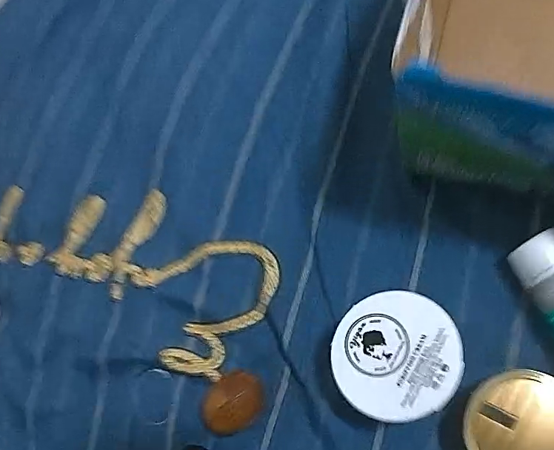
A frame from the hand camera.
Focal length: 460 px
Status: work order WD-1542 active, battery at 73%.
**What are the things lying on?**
Blue striped fabric

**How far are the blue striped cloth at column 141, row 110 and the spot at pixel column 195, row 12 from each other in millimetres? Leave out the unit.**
97

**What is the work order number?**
WD-1542

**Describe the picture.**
A knotted tan rope with a brown wooden-looking end lies near a round white container, a round gold-coloured object, a partly visible white-topped item and an open cardboard box.

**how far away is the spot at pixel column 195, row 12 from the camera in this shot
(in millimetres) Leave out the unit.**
355

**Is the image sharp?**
No, the picture is somewhat blurry and dimly lit.

